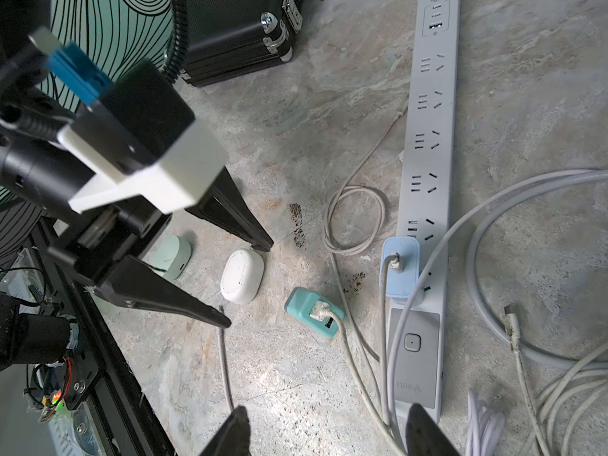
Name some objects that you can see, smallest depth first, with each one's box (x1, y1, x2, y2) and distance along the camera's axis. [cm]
- light blue charger: [380, 236, 423, 303], 21.4 cm
- teal charger: [285, 287, 344, 338], 28.3 cm
- white cable: [323, 97, 408, 361], 34.1 cm

